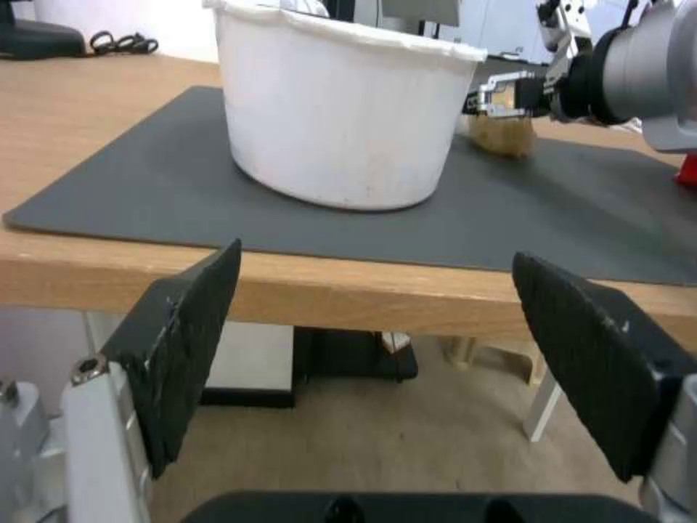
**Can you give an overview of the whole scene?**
Two black gripper fingers frame the near edge of a wooden table that has a dark grey mat and a large white container on it. At the right, a second robot arm has its gripper by a tan object. Below the tabletop, the floor and some dark and white items can be seen.

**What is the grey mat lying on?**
A wooden table

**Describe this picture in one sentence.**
A robot's gripper faces a wooden table where a white tub sits on a dark grey mat, with another robot arm reaching in from the right.

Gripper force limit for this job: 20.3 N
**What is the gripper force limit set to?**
20.3 N

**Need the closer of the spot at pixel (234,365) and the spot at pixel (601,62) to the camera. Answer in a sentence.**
It's the spot at pixel (601,62).

